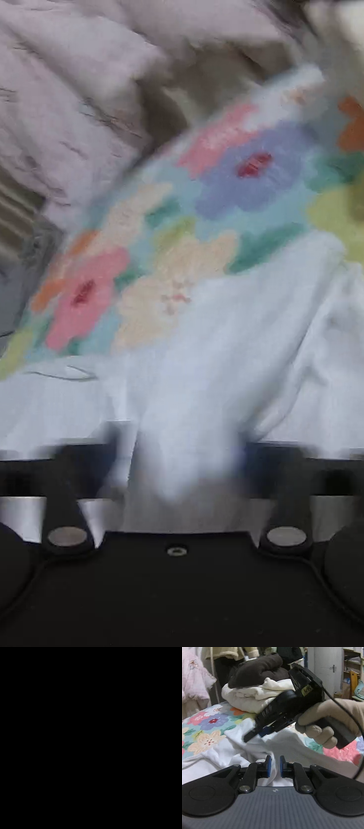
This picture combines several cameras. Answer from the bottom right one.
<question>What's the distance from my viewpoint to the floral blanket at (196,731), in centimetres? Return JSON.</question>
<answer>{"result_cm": 36.7}</answer>
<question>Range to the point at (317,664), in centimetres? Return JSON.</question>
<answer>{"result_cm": 217.4}</answer>
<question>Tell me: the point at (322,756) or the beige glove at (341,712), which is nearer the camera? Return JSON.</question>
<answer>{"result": "beige glove at (341,712)"}</answer>
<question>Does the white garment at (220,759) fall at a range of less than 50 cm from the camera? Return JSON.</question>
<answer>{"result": true}</answer>
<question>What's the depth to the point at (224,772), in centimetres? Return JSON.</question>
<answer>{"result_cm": 8.1}</answer>
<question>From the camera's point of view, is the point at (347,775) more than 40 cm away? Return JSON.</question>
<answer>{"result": false}</answer>
